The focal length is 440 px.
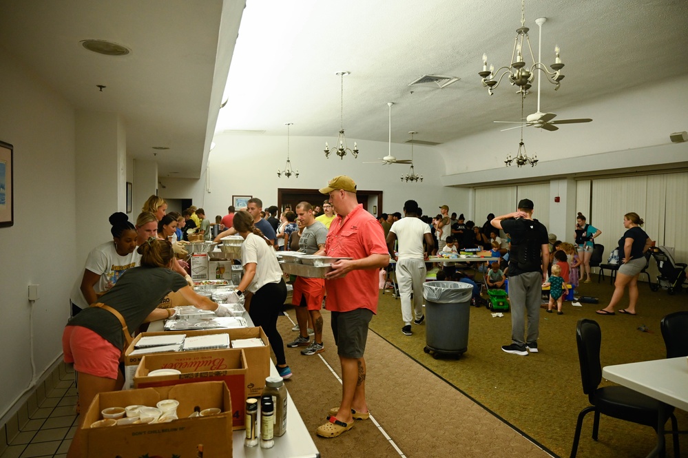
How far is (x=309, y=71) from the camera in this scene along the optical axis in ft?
25.8

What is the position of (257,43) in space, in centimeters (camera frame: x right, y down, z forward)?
(-128, -274, 651)

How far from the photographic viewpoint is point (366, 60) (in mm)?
7344

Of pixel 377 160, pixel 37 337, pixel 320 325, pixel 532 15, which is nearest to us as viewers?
pixel 37 337

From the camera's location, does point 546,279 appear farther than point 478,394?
Yes

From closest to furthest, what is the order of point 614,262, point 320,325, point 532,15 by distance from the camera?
point 320,325
point 532,15
point 614,262

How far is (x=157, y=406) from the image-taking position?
1.37m

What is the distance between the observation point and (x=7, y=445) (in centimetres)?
281

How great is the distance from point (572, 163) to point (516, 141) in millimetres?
2056

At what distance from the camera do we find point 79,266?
4723 mm

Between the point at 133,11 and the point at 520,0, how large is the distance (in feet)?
15.2

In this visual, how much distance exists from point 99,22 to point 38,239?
2.04 metres

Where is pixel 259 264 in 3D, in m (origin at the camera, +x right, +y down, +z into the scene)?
(-0.69, 0.29, 3.61)

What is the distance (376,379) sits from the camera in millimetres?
4039

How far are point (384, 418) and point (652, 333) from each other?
4444mm

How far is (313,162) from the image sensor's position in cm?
1514

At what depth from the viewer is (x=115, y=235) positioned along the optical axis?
308 cm

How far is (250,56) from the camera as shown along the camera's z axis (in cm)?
706

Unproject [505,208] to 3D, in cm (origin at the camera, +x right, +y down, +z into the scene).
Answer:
(554, -71, 1511)

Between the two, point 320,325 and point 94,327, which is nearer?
point 94,327

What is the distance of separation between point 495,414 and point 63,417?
3.21m

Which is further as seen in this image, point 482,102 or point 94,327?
point 482,102

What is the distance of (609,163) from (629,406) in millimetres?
9409
